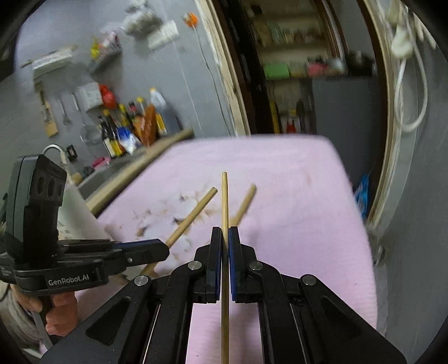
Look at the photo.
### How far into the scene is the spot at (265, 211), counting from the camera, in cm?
Around 21.4 centimeters

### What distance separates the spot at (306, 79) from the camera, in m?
Around 0.823 meters

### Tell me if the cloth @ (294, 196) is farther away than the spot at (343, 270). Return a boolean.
True

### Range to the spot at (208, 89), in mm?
Around 643 millimeters

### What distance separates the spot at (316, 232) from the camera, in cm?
Around 15.7 centimeters

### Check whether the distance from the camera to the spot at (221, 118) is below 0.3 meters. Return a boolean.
False

